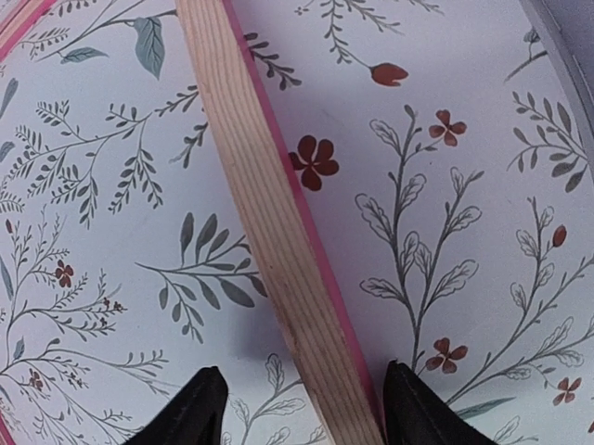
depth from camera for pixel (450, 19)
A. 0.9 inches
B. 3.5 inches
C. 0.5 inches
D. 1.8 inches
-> B
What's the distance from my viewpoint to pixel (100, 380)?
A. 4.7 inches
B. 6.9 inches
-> A
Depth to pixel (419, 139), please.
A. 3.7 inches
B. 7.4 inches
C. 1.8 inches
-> A
